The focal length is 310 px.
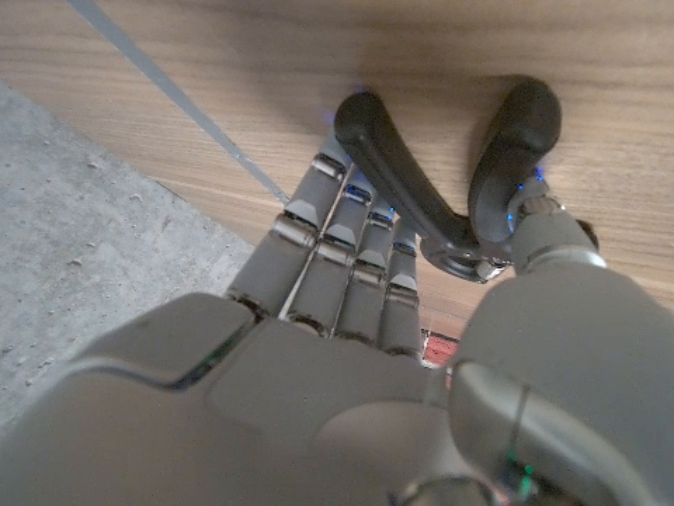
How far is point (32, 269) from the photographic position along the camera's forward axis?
35.1 cm

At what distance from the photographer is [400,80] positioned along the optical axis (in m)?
0.118

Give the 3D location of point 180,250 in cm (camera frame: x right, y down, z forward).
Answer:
(-21.2, -0.2, 46.9)

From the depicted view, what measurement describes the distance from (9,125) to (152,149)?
11.8 cm

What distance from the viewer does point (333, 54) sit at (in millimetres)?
122

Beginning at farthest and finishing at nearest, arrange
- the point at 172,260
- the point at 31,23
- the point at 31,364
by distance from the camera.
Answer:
the point at 172,260, the point at 31,364, the point at 31,23

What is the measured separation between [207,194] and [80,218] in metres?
0.128

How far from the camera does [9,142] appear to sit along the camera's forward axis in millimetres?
318

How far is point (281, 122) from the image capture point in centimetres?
17.8

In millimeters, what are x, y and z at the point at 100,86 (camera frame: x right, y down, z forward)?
(-152, -101, 233)

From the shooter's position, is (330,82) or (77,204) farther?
(77,204)

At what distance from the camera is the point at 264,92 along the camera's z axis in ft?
0.528

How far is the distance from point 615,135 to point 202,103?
0.202 m

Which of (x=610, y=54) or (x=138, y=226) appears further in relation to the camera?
(x=138, y=226)

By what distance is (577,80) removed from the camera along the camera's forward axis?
8.7 centimetres

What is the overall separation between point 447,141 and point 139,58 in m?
0.163

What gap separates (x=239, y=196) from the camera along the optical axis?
0.328 metres

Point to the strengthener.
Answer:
(494,172)
